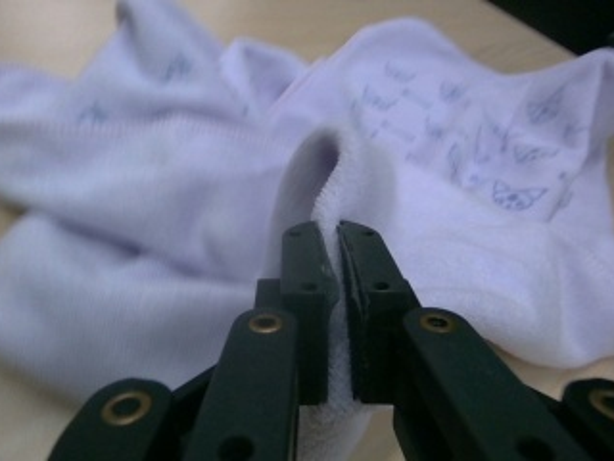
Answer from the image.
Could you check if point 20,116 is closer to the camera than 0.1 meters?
no
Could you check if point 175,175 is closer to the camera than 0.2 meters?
yes
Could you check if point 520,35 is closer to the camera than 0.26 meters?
no
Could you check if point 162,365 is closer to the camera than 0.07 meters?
no
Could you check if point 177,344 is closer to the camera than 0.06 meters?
no
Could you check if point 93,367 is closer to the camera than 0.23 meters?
yes
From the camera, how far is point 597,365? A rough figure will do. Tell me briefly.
Somewhere near 0.21 meters.
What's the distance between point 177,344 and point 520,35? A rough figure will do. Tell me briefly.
The distance is about 0.60 meters.
